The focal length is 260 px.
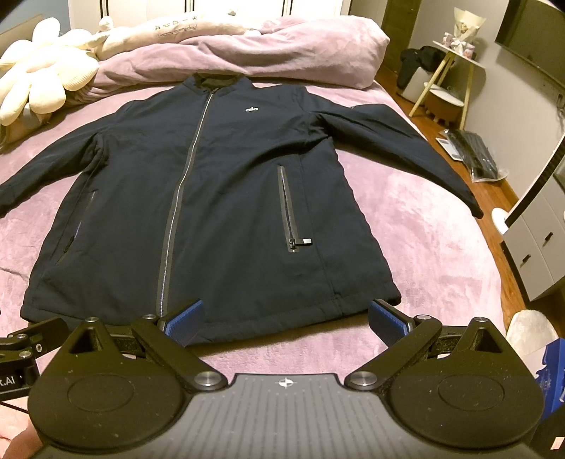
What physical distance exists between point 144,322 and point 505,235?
5.579 feet

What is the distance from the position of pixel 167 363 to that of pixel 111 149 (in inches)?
21.49

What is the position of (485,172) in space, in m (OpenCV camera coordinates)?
(1.429, -0.477, 1.427)

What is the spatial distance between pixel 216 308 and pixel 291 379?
243 millimetres

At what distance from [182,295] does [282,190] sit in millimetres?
208

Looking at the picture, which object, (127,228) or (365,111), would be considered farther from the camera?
(365,111)

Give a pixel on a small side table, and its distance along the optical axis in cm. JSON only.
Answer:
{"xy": [462, 54], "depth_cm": 126.3}

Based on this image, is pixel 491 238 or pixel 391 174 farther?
pixel 491 238

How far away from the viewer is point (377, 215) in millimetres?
397

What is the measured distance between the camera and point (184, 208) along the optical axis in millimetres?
358

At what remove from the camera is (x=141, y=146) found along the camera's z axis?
1.472 feet

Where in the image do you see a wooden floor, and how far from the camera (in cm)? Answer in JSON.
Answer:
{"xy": [494, 190], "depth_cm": 144.9}

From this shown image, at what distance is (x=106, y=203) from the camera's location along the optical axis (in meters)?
0.35

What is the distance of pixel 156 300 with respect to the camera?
278 mm

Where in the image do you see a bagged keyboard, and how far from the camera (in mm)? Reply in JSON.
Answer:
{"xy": [476, 155], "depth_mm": 1473}

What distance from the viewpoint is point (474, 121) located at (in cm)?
161.3

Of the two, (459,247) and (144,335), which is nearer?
(144,335)

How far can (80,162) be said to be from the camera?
1.407ft

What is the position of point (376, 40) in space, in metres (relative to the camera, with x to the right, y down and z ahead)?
(0.303, -0.651, 0.639)

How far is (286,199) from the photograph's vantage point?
1.244 feet
